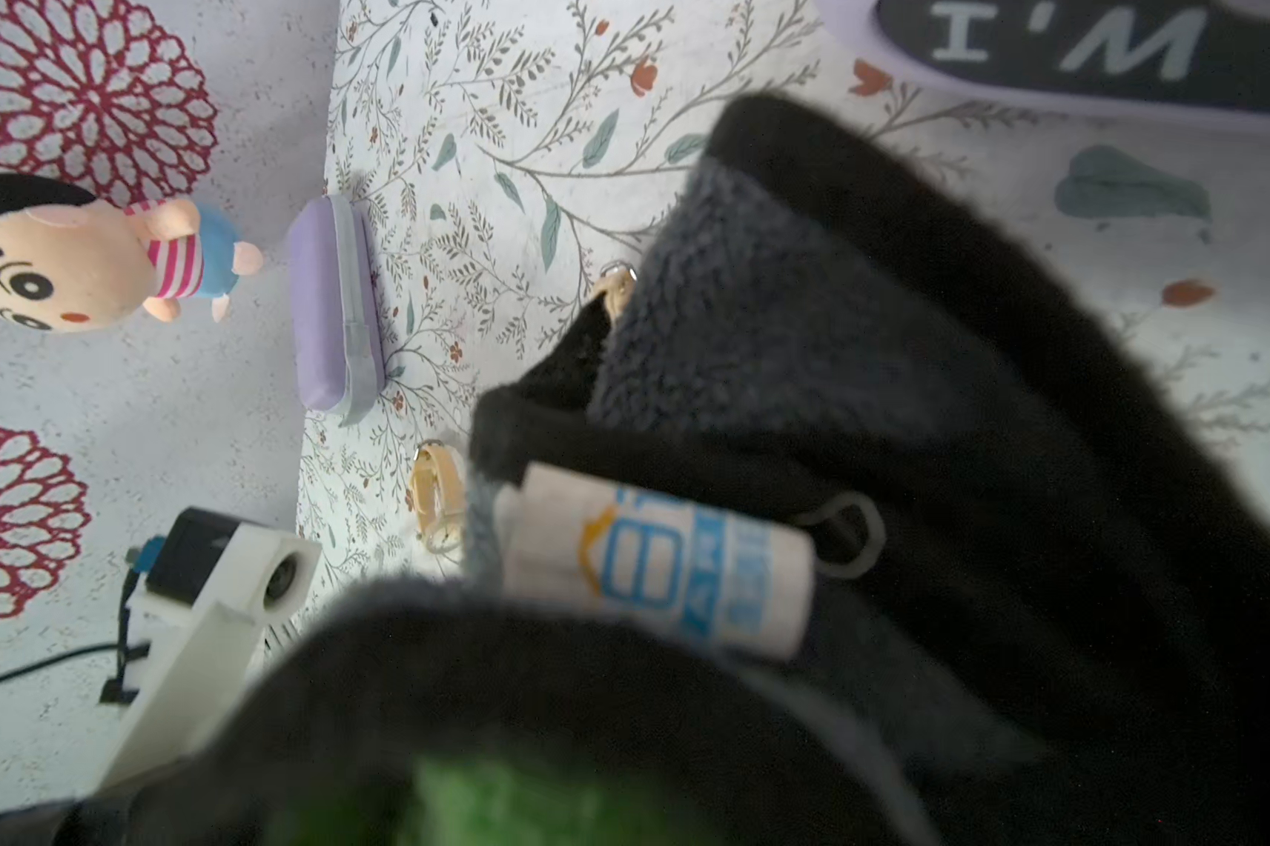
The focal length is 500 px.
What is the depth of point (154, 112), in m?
0.452
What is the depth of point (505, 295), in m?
0.317
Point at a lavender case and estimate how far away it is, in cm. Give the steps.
Location: (330, 239)
Edge pixels: (327, 196), (345, 425)
Size in the image = √((345 - 327)² + (425 - 196)²) = 230 px
True size ≈ 18.2 cm
Depth = focal length · true size / size in the image = 500 · 18.2 / 230 = 39.6 cm
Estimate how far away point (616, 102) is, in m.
0.255
